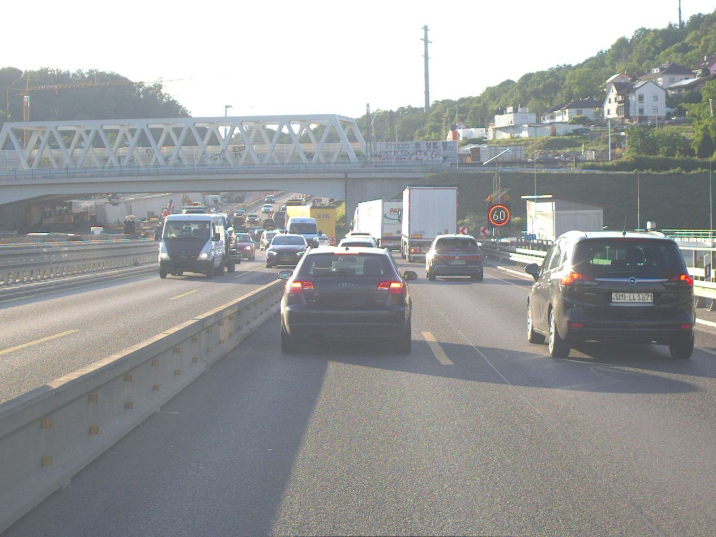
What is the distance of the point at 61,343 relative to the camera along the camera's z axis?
21.8 m

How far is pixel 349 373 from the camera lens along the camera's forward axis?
17.3m

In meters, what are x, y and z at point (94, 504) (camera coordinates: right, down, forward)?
(-1.50, 1.33, 8.74)

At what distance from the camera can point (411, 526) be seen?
8195 millimetres

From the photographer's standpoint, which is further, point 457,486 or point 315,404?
point 315,404

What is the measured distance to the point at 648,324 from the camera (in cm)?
1839

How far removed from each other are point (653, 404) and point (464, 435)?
311cm

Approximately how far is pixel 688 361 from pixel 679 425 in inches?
262

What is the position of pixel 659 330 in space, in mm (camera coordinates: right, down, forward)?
(3614, 731, 18304)

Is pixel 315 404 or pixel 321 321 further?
pixel 321 321

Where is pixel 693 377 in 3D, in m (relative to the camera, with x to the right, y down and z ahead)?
(3.75, 1.21, 17.05)

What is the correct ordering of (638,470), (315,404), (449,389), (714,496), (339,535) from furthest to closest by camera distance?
1. (449,389)
2. (315,404)
3. (638,470)
4. (714,496)
5. (339,535)

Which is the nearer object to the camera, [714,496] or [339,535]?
[339,535]

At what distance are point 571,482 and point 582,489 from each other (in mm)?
321

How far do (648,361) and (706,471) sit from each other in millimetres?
9058

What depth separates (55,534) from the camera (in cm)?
793

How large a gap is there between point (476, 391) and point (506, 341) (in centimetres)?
762

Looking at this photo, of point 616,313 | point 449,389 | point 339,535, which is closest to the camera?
point 339,535

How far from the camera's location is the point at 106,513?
331 inches

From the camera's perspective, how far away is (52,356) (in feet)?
63.6

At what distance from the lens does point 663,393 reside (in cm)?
1530

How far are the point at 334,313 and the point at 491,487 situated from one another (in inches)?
372

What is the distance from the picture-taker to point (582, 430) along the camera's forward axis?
12.3 meters
